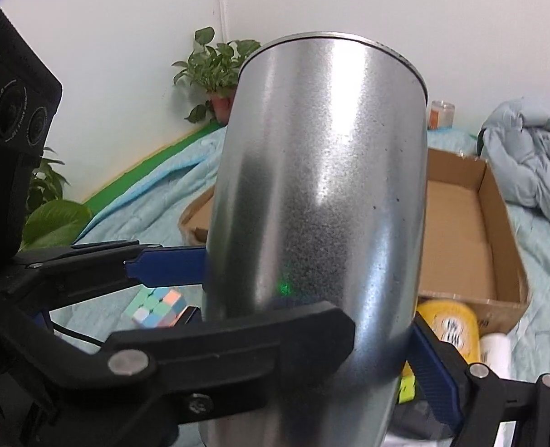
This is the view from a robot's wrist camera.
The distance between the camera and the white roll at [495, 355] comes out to 0.191 m.
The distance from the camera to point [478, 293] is 0.286 m.
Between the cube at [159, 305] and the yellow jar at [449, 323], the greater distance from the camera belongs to the cube.
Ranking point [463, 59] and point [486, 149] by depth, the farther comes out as point [463, 59].
